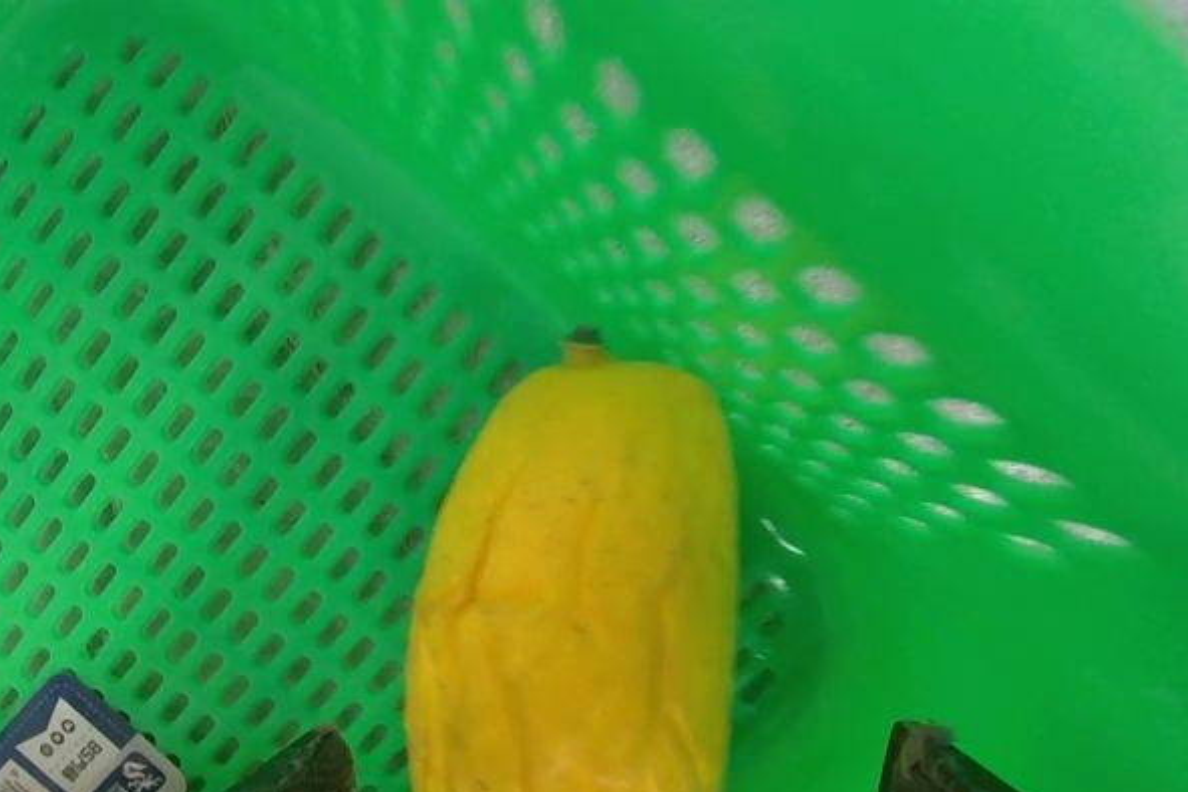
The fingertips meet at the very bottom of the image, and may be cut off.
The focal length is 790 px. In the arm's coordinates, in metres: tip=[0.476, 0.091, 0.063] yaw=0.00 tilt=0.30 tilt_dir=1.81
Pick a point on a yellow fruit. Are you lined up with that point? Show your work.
Yellow fruit: at (573, 638)
Spot straight below the gripper: (617, 770)
Gap right in the image ≈ -0.005 m
Gap up in the image ≈ 0.015 m
Image right, in the arm's axes = (cos(yaw), sin(yaw)) = (cos(0.00), sin(0.00)) = (1.000, 0.000)
Image up, in the arm's axes = (-sin(yaw), cos(yaw)) = (0.000, 1.000)
Move = gap right × image right + gap up × image up = -0.005 × (1.000, 0.000) + 0.015 × (0.000, 1.000) = (-0.005, 0.015) m
Goal = tip + move = (0.476, 0.091) + (-0.005, 0.015) = (0.471, 0.106) m
Length of the move = √((-0.005)² + 0.015²) = 0.016 m
Lined up (within 0.02 m)? 0.016 < 0.02, so yes
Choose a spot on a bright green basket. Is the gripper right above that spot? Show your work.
Bright green basket: at (268, 240)
Spot straight below the gripper: (617, 770)
Gap right in the image ≈ -0.064 m
Gap up in the image ≈ 0.070 m
Image right, in the arm's axes = (cos(yaw), sin(yaw)) = (cos(0.00), sin(0.00)) = (1.000, 0.000)
Image up, in the arm's axes = (-sin(yaw), cos(yaw)) = (0.000, 1.000)
Move = gap right × image right + gap up × image up = -0.064 × (1.000, 0.000) + 0.070 × (0.000, 1.000) = (-0.064, 0.070) m
Goal = tip + move = (0.476, 0.091) + (-0.064, 0.070) = (0.412, 0.161) m
Length of the move = √((-0.064)² + 0.070²) = 0.095 m
Lined up (within 0.02 m)? 0.095 ≥ 0.02, so no
